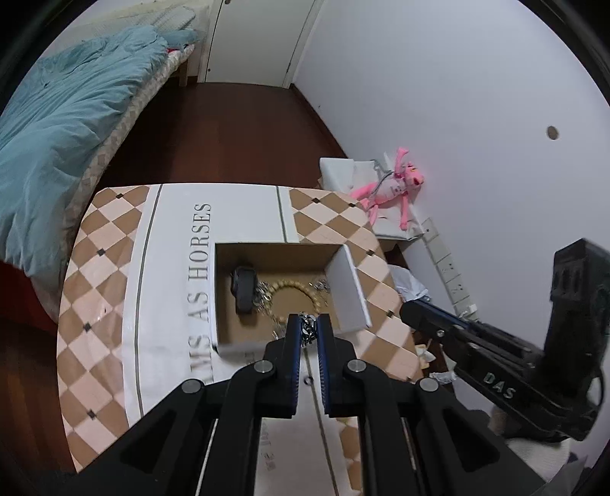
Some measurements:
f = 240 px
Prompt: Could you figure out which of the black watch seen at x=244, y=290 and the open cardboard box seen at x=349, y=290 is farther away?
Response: the open cardboard box

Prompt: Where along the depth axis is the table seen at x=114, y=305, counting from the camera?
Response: roughly 23.5 centimetres

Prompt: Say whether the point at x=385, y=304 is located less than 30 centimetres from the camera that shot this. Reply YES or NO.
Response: NO

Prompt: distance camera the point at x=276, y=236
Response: roughly 38.1 centimetres

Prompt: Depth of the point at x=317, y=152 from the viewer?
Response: roughly 140.1 centimetres

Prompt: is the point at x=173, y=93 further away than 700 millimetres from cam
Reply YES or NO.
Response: YES

